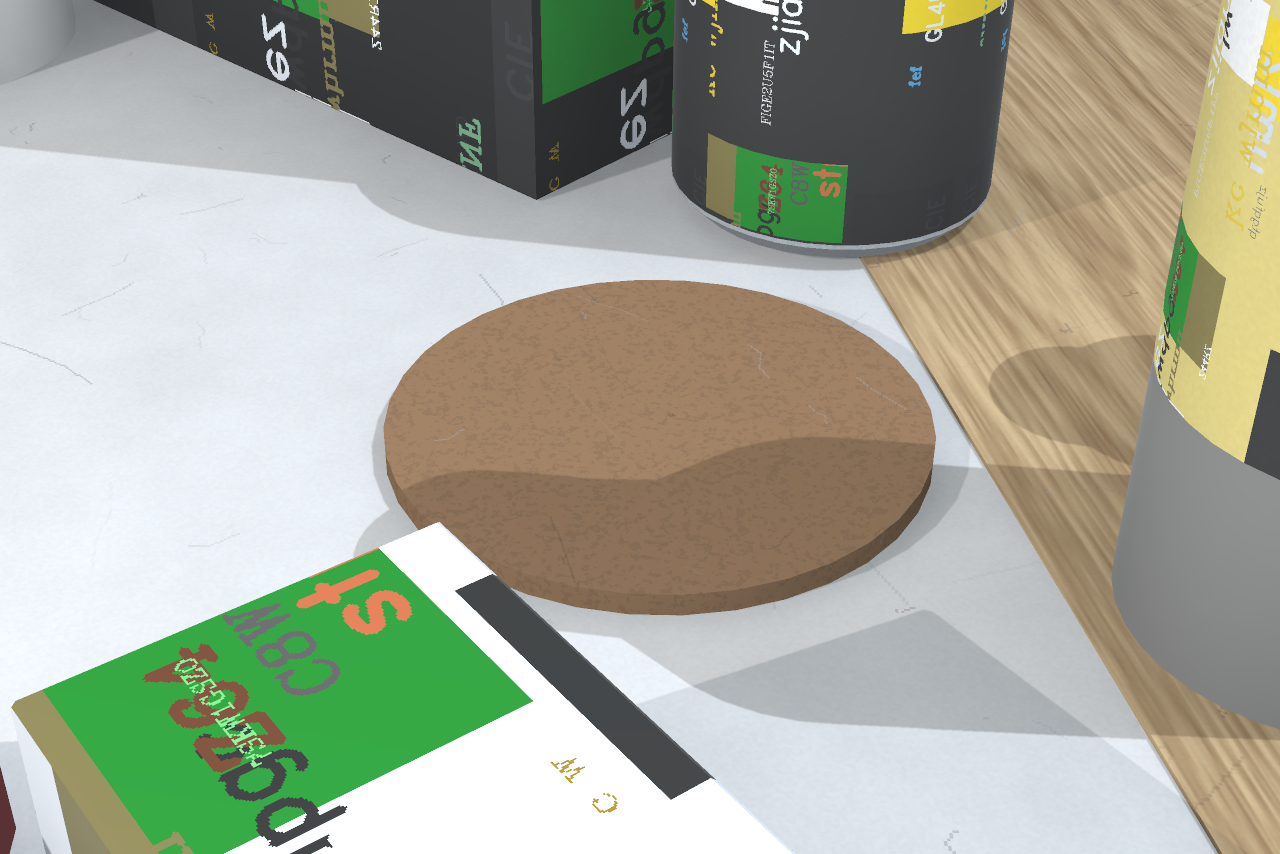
pixel (1195, 367) or the coaster at pixel (661, 446) in front = Pixel (1195, 367).
pixel (844, 626) z distance from camera = 28.2 cm.
closer: pixel (568, 793) or pixel (632, 82) = Pixel (568, 793).
the coaster at pixel (661, 446) to pixel (844, 626) dist = 4.9 cm.
measured depth of pixel (694, 608) = 28.3 cm.
pixel (576, 545) camera range = 29.1 cm.
